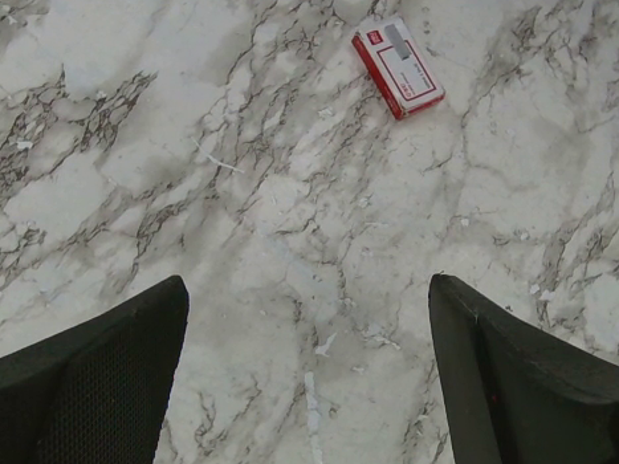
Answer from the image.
What width must the gripper clear to close on the small red-and-white box?
a: 0.8 in b: 1.6 in
b
I'm curious how long the small red-and-white box is.
a: 2.9 in b: 1.7 in
a
Depth to the small red-and-white box, please.
a: 6.6 in b: 3.0 in c: 14.3 in
c
